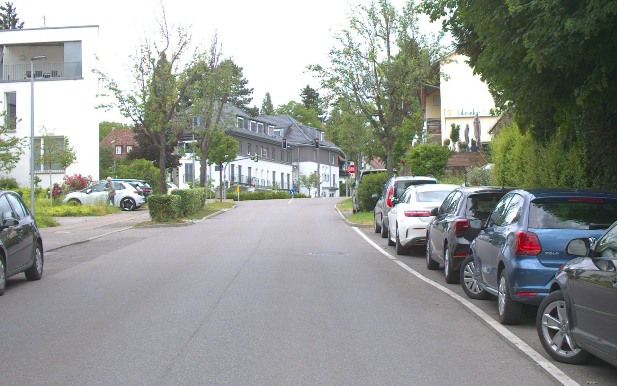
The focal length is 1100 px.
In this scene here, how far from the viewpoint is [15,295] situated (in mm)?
14873

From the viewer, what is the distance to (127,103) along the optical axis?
126 feet

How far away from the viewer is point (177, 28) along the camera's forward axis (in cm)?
3855

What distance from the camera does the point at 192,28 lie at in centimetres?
3976

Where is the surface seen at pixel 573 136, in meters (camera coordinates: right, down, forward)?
(5.44, -1.07, 22.40)

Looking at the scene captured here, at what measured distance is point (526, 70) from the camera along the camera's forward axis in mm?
18448

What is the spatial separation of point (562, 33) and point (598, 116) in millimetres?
5620

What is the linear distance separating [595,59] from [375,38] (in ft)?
80.5

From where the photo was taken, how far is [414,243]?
21.6m

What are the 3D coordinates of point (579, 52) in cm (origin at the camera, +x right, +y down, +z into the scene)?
(390, -194, 1576)

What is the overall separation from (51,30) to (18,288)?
57286 mm

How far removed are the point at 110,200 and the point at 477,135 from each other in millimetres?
21795

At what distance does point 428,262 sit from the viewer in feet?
66.1

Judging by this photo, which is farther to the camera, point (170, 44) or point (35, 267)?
point (170, 44)

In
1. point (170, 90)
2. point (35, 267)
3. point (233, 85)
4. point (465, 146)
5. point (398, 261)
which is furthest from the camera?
point (465, 146)

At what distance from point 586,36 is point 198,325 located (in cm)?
792

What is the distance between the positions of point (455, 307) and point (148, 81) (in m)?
26.8

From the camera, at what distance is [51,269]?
19.3 metres

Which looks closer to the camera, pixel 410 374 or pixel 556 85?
pixel 410 374

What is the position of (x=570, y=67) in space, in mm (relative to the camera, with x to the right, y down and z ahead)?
(3834, -1754, 15974)

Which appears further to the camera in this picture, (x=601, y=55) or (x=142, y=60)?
(x=142, y=60)

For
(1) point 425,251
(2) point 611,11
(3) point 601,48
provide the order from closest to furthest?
(2) point 611,11
(3) point 601,48
(1) point 425,251

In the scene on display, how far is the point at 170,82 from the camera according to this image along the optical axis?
125 ft
